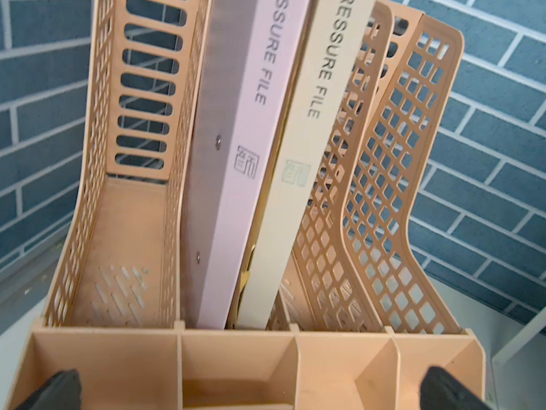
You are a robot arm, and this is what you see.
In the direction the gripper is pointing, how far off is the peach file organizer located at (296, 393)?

Something like 3.4 inches.

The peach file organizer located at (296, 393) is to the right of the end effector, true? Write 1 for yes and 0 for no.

1

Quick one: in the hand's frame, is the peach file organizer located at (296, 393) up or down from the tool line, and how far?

The gripper should go 5.6 inches down.

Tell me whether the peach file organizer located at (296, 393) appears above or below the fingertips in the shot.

In the shot, the peach file organizer located at (296, 393) is below the fingertips.

